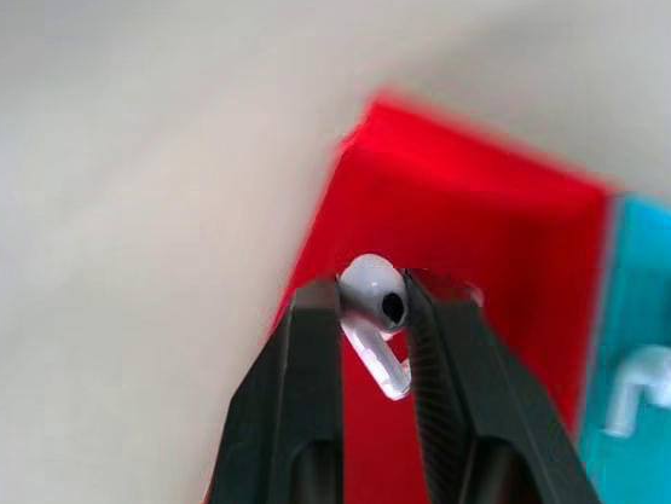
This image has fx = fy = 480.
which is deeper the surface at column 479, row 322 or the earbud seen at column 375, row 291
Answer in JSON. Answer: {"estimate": "earbud seen at column 375, row 291"}
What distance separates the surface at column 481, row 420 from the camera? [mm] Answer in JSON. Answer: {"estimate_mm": 56}
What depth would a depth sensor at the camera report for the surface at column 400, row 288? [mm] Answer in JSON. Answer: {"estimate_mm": 89}
